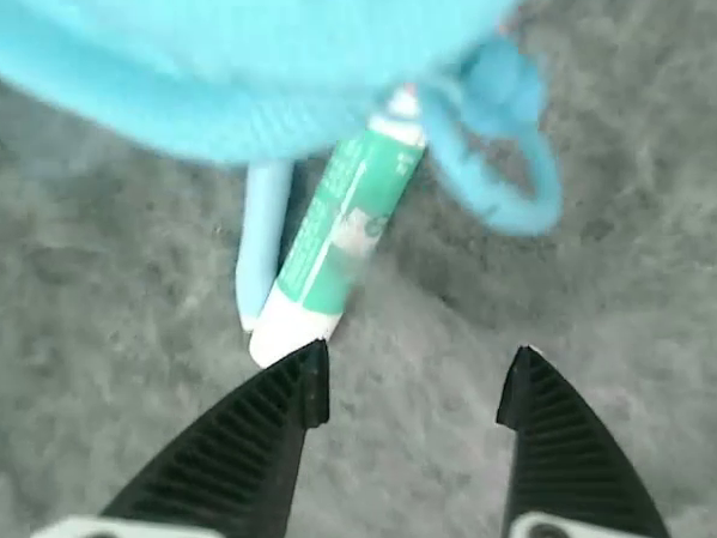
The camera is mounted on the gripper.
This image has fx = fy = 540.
**how much deeper in the frame is the spot at (248, 358) than the spot at (560, 194)
Report lengths in cm. Just the number.**
2.4

**For this image, determine the depth of the spot at (516, 224). Report lengths in cm. Just the number.**
14.6

**Estimate the camera's range to the spot at (664, 433). Report lengths in cm. Just the number.**
16.8

**Guess how far the spot at (31, 162) is from the lens. Report lengths in cm. Just the number.**
14.8

**Next: the spot at (714, 442) or the spot at (475, 139), which is closer to the camera?**
spot at (475, 139)

